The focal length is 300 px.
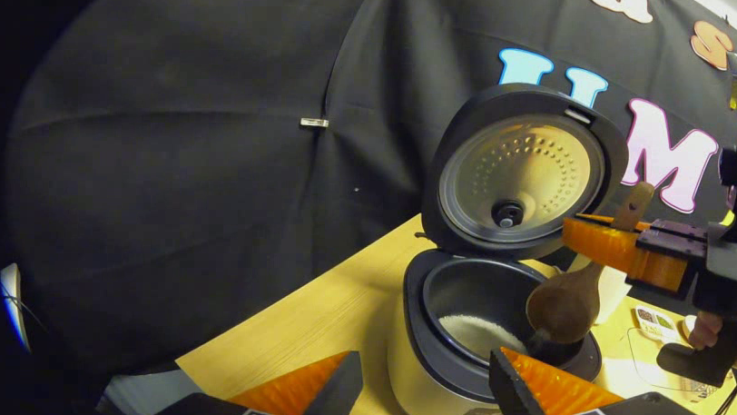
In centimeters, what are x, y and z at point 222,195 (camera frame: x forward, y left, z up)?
(69.3, 38.5, 3.9)

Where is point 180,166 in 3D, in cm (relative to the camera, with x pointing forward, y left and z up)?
(55.7, 43.8, 11.0)

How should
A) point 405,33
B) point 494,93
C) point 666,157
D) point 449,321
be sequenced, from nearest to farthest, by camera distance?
point 494,93 → point 449,321 → point 666,157 → point 405,33

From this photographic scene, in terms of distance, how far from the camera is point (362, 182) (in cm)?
94.6

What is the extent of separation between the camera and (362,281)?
524 millimetres

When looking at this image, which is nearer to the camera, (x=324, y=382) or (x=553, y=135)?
(x=324, y=382)

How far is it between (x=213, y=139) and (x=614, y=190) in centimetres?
77.7

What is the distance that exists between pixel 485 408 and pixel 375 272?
40.0cm

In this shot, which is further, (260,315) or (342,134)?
(342,134)

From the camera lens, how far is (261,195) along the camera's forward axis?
2.666 feet

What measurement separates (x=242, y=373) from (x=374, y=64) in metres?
0.961

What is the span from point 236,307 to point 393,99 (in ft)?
2.949

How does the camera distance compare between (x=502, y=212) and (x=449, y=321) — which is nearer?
(x=502, y=212)

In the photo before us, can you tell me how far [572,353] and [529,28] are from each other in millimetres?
942

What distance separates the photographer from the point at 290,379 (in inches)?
4.08

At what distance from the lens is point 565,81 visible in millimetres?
615

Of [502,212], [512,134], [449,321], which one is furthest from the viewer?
[449,321]

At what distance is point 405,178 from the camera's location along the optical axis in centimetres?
89.7

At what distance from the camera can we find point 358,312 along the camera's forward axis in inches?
17.27

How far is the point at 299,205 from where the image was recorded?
96.7 cm

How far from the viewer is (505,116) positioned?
0.786ft

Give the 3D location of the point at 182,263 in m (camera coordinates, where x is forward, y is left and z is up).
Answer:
(0.628, 0.492, -0.150)

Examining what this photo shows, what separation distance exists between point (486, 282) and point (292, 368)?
293 mm
